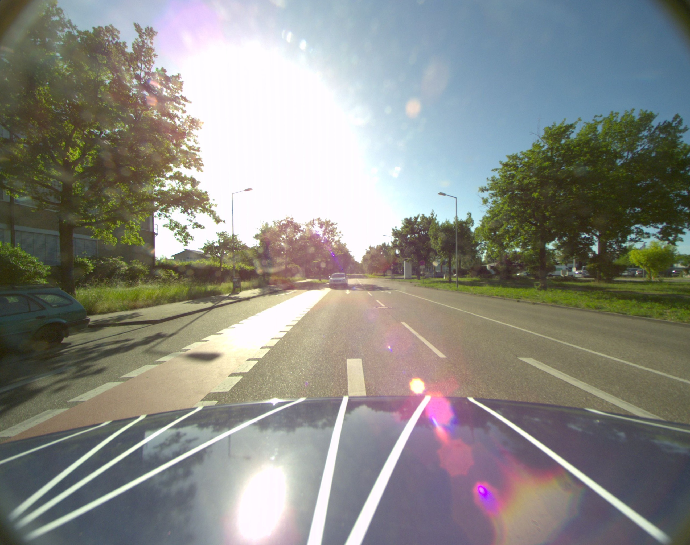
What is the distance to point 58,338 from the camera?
5682 millimetres

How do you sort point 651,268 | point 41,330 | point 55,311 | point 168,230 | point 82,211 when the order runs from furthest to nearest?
point 651,268 → point 168,230 → point 82,211 → point 55,311 → point 41,330

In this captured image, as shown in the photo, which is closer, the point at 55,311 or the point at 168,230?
the point at 55,311

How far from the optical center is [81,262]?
14.9 metres

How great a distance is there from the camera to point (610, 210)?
10608 mm

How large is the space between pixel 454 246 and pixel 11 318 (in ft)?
96.2

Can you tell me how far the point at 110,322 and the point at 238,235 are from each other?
16.4m

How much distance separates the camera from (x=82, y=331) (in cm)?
623

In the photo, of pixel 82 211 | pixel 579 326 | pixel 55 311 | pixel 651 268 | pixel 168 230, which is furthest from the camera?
pixel 651 268

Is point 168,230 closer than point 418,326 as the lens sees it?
No

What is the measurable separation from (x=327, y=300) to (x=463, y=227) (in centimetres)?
1864

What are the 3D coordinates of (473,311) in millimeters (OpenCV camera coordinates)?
(5527, 1563, 10516)

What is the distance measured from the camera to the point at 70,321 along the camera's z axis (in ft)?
19.5

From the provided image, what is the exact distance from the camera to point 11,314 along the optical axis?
5.39m

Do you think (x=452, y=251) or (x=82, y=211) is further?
(x=452, y=251)

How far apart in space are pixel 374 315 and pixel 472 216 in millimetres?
22246

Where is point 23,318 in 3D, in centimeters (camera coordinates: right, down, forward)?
(-718, 96, 538)

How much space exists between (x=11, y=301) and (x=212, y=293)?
12.6 meters

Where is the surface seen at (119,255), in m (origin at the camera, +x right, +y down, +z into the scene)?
(-20.11, -1.72, 21.51)

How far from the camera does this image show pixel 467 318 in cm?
880

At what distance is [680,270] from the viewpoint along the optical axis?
15.2 meters

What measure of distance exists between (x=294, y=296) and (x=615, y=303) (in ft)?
55.3

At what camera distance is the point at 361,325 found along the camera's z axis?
7642 mm
